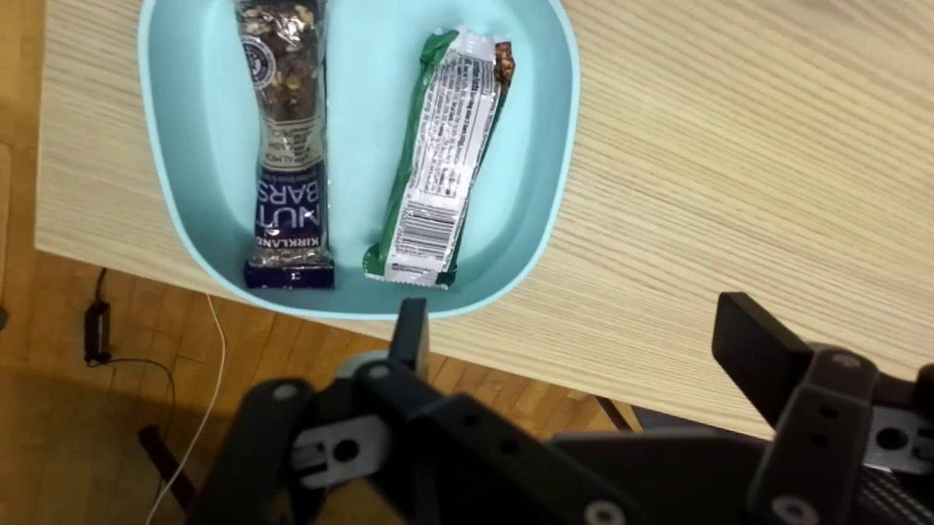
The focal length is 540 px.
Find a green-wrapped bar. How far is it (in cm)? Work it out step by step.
Pixel: (441, 168)
Edge pixels: (405, 284), (476, 34)
Span in pixels = √((476 − 405)² + (284 − 34)²) = 260 px
Physical span ≈ 13.5 cm
Distance = focal length × physical span / span in pixels = 540 × 13.5 / 260 = 28.0 cm
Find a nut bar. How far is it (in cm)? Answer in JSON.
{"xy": [288, 138], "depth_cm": 24.2}
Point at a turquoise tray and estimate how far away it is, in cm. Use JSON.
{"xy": [369, 109], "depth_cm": 26.1}
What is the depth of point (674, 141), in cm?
28.5
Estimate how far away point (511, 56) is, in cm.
24.7
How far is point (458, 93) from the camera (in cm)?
24.3
